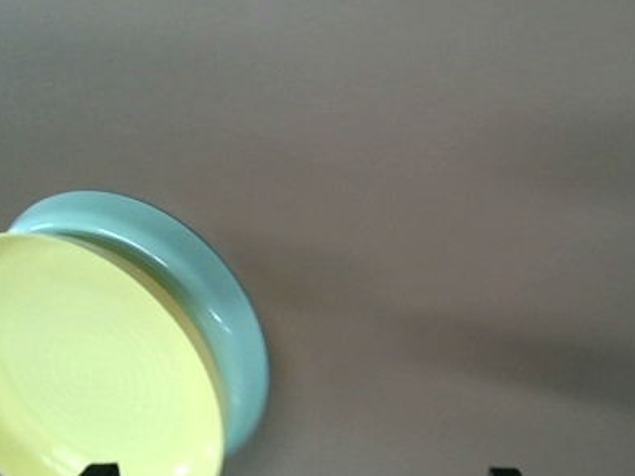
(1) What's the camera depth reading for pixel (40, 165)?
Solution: about 338 mm
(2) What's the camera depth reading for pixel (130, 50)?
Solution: about 301 mm
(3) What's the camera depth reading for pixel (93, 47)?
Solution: about 306 mm
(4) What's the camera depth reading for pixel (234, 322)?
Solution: about 317 mm
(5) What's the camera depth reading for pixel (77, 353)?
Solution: about 348 mm
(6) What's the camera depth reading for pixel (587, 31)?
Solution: about 236 mm
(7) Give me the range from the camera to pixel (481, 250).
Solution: about 275 mm
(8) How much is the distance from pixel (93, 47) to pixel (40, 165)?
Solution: about 74 mm
